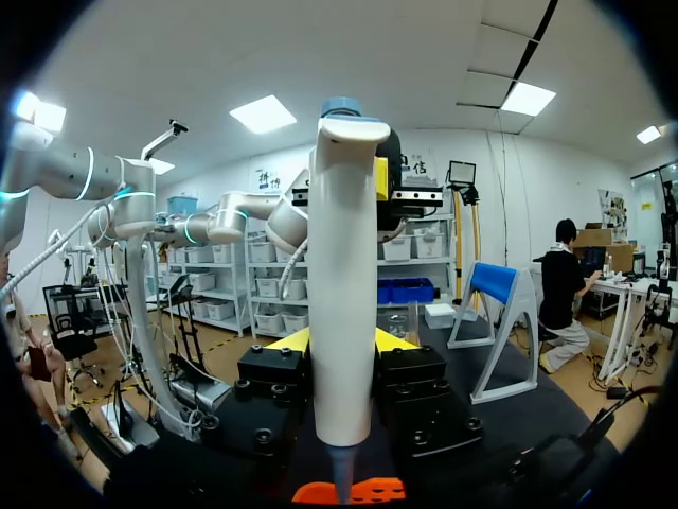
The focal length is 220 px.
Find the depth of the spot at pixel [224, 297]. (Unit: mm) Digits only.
2667

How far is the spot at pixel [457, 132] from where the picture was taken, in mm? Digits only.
2443

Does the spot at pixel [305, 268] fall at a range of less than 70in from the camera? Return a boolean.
False

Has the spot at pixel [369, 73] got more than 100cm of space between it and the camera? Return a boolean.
True

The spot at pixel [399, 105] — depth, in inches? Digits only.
82.5

